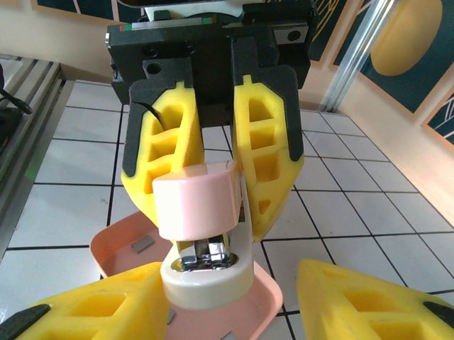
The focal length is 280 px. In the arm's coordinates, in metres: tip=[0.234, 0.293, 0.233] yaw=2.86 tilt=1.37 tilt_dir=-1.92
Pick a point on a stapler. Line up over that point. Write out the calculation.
Stapler: at (193, 204)
Where the gripper would land: (233, 276)
Error right in the image ≈ -0.020 m
Error up in the image ≈ -0.003 m
Image right, in the arm's axes = (cos(yaw), sin(yaw)) = (cos(2.86), sin(2.86)) = (-0.961, 0.278)
Image up, in the arm's axes = (-sin(yaw), cos(yaw)) = (-0.278, -0.961)
Move = error right * image right + error up * image up = -0.020 * (-0.961, 0.278) + (-0.003) * (-0.278, -0.961) = (0.020, -0.003) m
Goal = tip + move = (0.234, 0.293) + (0.020, -0.003) = (0.254, 0.290) m
Distance to move = sqrt(0.020^2 + (-0.003)^2) = 0.02022 m
Lined up already (within 0.02 m)? 0.02022 >= 0.02, so no
